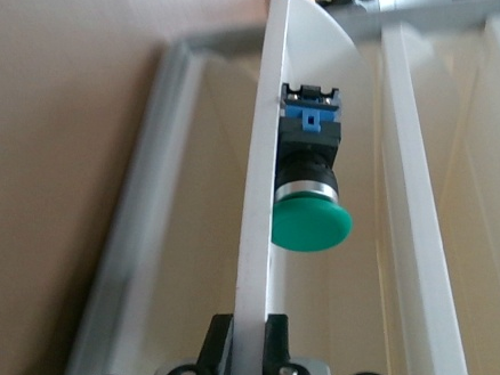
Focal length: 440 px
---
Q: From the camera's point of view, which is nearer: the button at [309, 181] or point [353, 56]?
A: button at [309, 181]
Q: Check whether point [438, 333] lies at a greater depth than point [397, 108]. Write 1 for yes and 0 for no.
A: 0
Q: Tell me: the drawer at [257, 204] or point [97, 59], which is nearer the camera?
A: drawer at [257, 204]
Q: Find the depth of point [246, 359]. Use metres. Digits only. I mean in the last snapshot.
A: 0.136
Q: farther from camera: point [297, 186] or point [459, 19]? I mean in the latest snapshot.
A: point [459, 19]
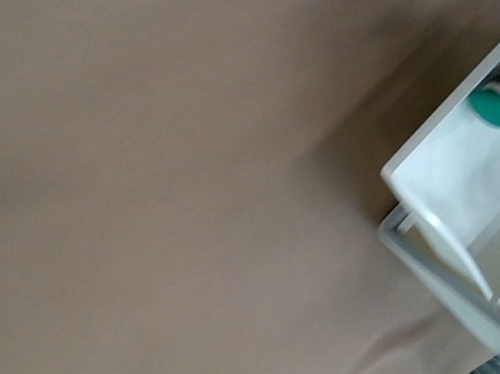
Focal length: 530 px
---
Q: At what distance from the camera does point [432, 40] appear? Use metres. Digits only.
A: 0.462
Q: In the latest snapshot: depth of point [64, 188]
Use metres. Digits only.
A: 0.365
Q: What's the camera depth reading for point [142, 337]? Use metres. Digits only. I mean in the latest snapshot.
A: 0.468
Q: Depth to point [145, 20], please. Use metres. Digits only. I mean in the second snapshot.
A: 0.336
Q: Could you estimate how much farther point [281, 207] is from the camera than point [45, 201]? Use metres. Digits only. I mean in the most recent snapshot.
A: 0.108
